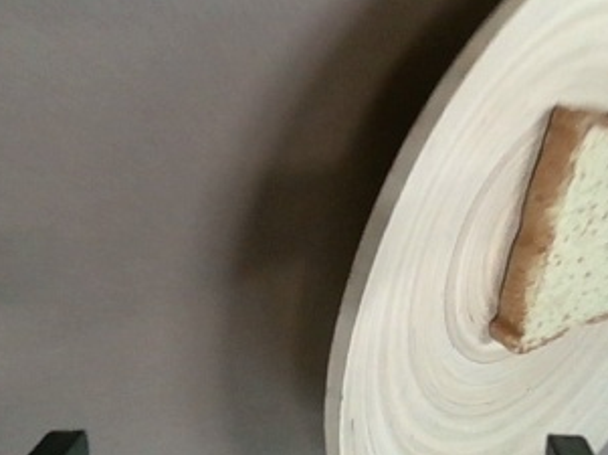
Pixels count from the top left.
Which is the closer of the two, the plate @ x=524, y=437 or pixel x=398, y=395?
Pixel x=398, y=395.
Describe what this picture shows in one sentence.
A pale round plate or board with a wood-grain look holds a brown-edged, bread-like piece with a pale speckled face, on a plain grey-brown surface, with dark gripper tips at the bottom edge.
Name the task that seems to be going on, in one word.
Picking
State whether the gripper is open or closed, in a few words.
Open, fingers wide apart
